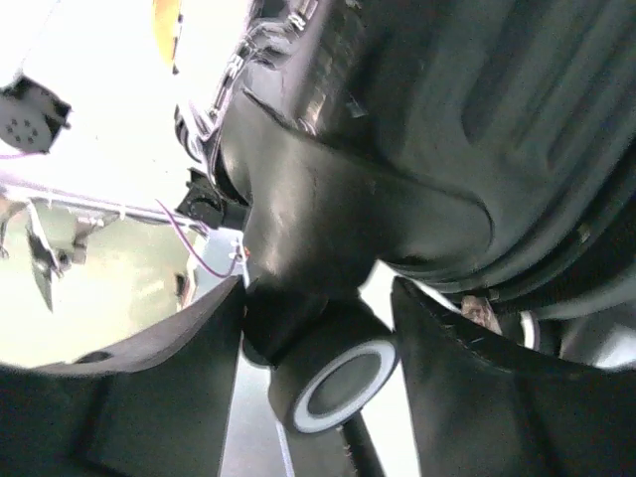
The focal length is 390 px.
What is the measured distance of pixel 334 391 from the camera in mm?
141

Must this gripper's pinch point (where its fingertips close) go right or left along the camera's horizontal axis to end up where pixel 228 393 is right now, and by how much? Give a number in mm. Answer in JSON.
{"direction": "left", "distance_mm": 29}

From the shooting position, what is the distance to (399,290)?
14.1 centimetres

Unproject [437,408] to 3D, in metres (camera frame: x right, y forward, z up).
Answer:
(0.028, 0.098, -0.043)

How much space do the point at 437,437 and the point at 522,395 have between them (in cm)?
5.1

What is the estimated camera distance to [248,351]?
0.14m

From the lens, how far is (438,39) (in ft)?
0.26

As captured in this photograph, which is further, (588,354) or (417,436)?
(588,354)

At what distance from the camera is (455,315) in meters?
0.10

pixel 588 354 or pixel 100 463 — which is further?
pixel 588 354

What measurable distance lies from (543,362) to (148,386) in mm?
71

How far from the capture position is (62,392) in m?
0.05

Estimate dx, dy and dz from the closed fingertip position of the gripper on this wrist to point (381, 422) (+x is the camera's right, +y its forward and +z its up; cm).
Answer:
(5.5, 22.1, -16.1)

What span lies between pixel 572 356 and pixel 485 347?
0.636ft

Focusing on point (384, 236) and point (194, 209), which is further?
point (194, 209)

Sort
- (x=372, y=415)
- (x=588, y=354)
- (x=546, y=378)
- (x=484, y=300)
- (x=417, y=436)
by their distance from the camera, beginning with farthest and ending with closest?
(x=372, y=415) > (x=588, y=354) > (x=484, y=300) > (x=417, y=436) > (x=546, y=378)

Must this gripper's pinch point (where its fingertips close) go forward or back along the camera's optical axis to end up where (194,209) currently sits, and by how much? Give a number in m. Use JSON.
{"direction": "forward", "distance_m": 0.516}

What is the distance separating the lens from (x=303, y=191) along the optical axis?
0.10 meters

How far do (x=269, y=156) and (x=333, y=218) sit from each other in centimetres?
2.3

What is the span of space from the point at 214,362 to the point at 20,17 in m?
0.55

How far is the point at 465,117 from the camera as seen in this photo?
0.09 m

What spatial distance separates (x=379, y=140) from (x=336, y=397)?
9.8cm

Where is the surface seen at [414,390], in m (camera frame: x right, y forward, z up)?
(0.028, 0.121, -0.048)

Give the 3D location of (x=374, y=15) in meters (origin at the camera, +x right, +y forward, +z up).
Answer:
(0.010, 0.078, 0.044)

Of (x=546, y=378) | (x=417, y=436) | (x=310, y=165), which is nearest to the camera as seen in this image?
(x=546, y=378)

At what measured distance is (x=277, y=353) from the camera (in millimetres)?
138

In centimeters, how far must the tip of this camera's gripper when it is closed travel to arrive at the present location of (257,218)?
4.6
